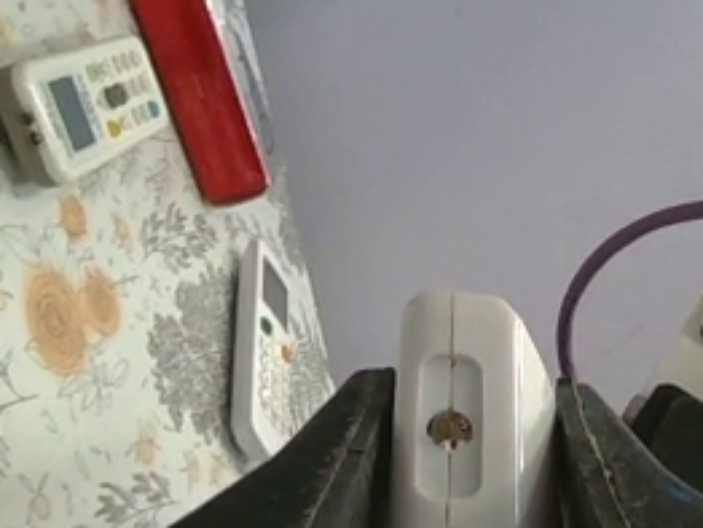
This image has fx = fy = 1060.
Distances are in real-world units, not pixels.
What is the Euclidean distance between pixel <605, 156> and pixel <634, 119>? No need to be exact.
4 cm

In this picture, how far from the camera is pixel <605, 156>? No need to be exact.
79 cm

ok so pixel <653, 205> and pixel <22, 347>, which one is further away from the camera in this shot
pixel <653, 205>

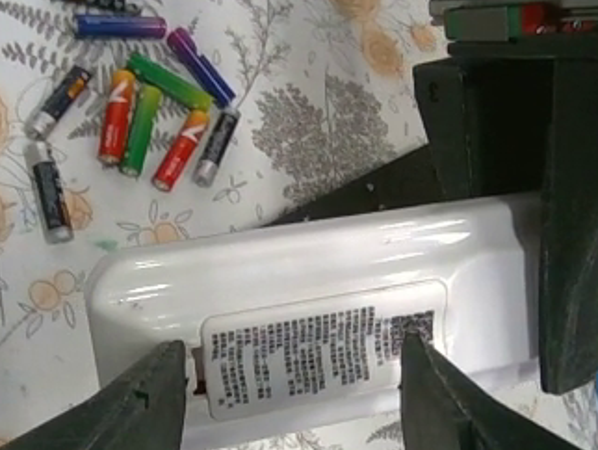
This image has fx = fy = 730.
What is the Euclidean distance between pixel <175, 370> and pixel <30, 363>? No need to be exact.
18 cm

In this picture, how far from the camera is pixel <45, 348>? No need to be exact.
29 cm

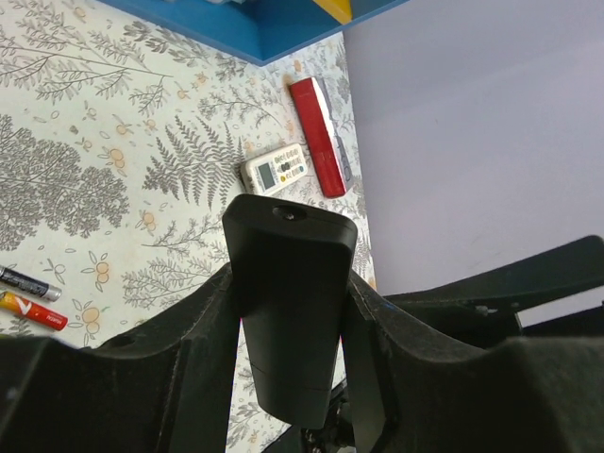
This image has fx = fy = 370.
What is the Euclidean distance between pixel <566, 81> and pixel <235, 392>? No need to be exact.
71 cm

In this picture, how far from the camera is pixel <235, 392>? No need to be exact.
39 cm

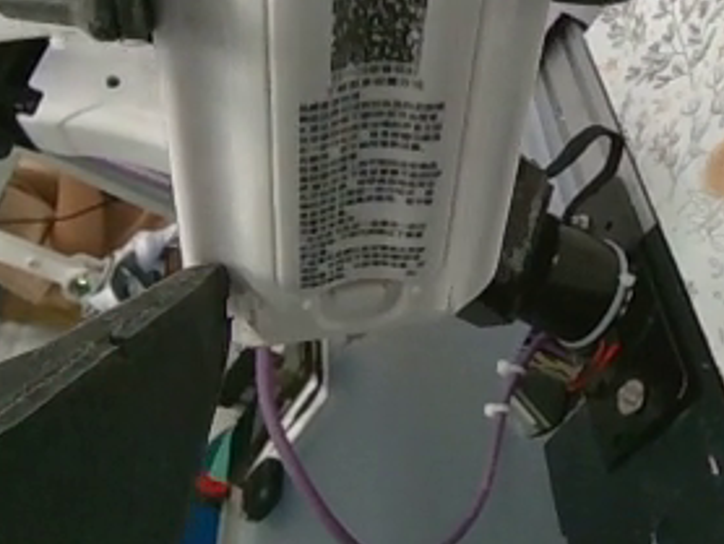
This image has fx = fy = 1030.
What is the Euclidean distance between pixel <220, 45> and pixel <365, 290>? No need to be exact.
5 cm

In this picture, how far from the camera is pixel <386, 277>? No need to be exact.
15 cm

